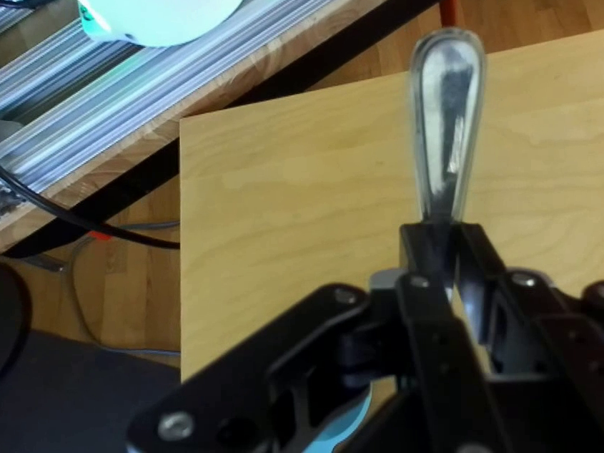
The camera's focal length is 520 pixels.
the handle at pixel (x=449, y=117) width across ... 0.8 inches
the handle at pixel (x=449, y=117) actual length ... 2.3 inches
